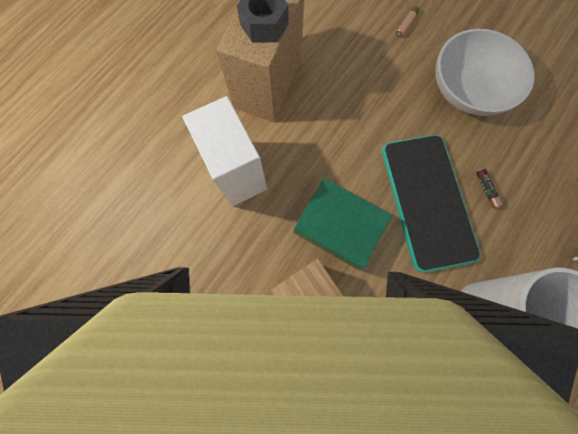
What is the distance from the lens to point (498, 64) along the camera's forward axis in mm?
368

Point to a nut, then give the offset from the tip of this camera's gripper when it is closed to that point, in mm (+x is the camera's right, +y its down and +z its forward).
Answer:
(263, 25), offset (-21, -193, 123)

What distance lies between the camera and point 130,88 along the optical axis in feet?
1.23

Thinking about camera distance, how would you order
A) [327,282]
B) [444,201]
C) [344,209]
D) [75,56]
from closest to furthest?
[327,282]
[344,209]
[444,201]
[75,56]

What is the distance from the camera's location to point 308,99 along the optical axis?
371mm

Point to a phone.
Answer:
(430, 203)

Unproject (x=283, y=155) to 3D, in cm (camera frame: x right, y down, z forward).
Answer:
(-0.7, -7.2, 35.5)

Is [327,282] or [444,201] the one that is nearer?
[327,282]

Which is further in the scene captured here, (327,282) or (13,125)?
(13,125)

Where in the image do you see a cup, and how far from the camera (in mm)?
(541, 297), 269 mm

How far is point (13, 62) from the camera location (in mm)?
382

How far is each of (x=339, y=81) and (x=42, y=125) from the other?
0.36 meters

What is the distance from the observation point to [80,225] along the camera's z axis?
336 millimetres

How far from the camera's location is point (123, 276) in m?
0.33

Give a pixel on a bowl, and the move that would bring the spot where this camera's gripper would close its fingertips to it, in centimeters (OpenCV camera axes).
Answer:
(483, 72), offset (23.8, -20.7, 23.7)

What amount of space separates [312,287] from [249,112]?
21.7 cm

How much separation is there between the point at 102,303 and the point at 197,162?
282 millimetres

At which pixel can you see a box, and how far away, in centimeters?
(342,224), 31.0 centimeters

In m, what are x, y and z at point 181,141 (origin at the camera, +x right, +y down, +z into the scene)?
(-0.125, -0.088, 0.358)

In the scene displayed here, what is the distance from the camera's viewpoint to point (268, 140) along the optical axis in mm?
359

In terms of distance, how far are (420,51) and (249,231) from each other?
1.013 feet

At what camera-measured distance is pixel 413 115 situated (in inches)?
14.41

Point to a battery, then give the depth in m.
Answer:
(489,188), 0.336 m
